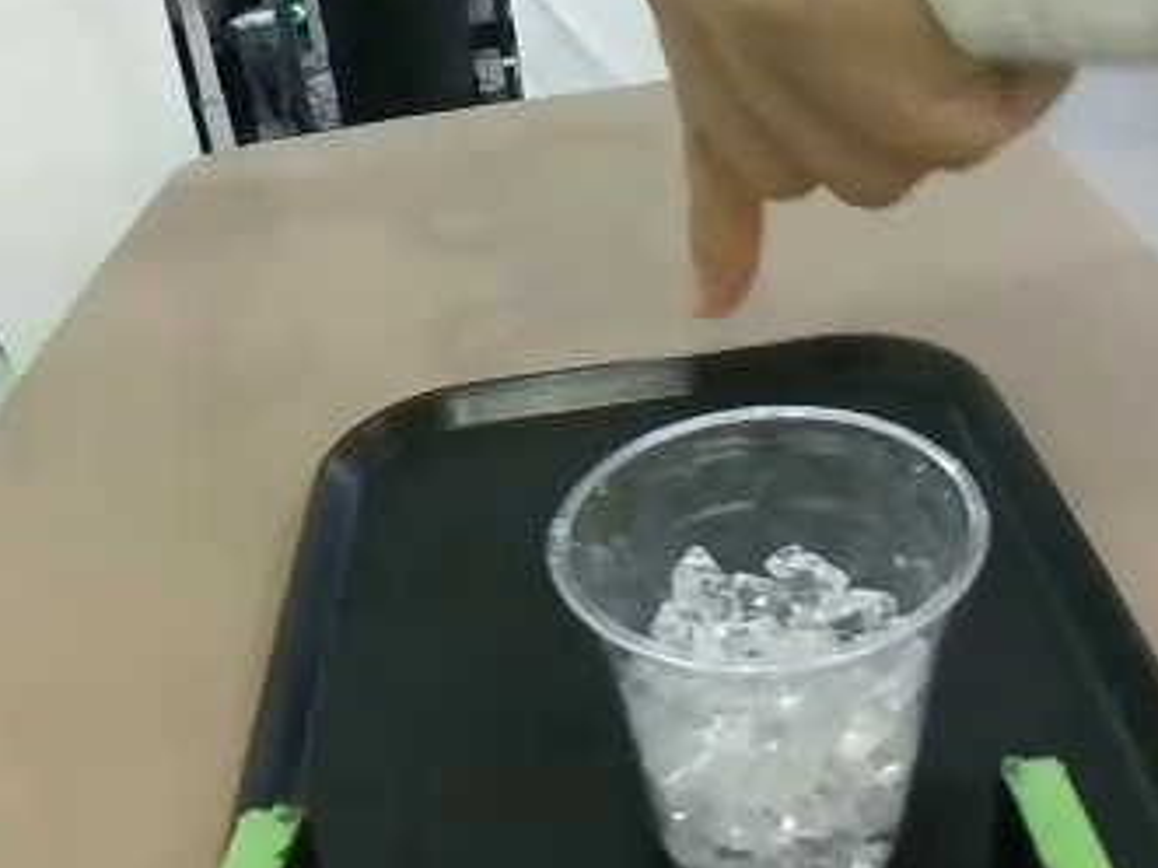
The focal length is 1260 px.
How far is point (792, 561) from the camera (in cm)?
29.6
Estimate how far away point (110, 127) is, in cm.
175.7
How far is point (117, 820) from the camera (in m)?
0.355
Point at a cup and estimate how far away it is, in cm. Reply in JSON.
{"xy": [774, 733], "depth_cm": 25.1}
